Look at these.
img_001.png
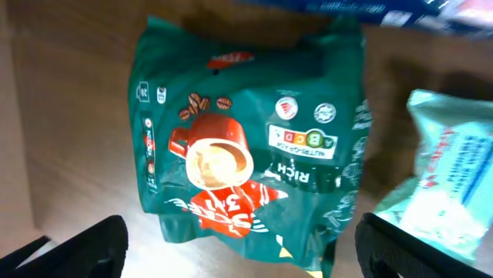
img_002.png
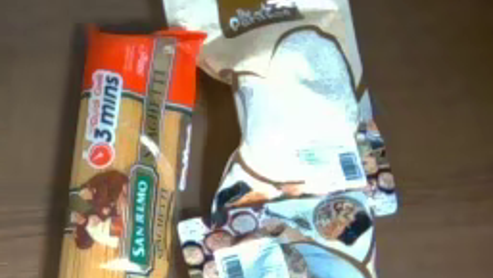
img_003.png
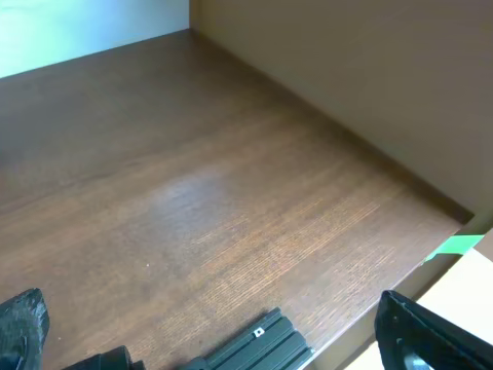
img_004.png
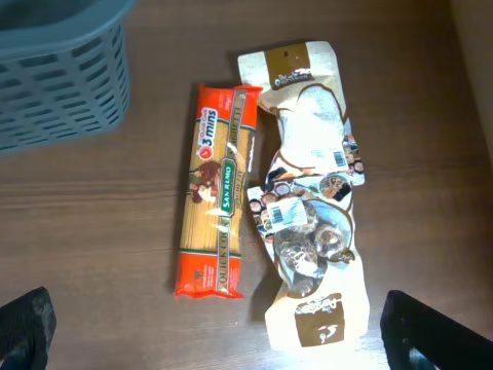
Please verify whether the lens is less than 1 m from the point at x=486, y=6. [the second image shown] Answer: Yep.
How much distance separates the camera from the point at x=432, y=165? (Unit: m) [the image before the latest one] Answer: The camera is 0.56 m from the point at x=432, y=165.
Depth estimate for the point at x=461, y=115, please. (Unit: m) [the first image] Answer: Roughly 0.16 m.
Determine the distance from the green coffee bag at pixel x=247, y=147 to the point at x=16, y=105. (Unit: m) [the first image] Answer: ~0.46 m
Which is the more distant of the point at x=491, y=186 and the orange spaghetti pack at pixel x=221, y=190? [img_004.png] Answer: The farther one is the point at x=491, y=186.
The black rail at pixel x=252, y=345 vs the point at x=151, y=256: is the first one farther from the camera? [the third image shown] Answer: Nope.
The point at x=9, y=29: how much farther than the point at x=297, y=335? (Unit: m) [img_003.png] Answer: 0.28 m behind.
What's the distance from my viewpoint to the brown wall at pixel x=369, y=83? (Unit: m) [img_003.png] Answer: 0.59 m, roughly.
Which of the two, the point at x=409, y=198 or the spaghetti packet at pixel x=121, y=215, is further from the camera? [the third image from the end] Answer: The point at x=409, y=198, by depth.
